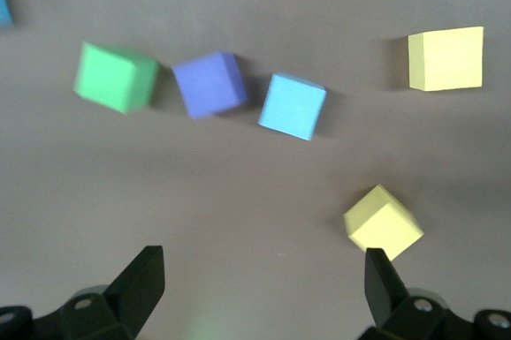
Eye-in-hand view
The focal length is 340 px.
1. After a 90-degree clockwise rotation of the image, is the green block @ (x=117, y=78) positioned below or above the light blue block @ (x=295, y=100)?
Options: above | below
above
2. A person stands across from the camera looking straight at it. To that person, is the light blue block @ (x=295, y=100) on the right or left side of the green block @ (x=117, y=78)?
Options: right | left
left
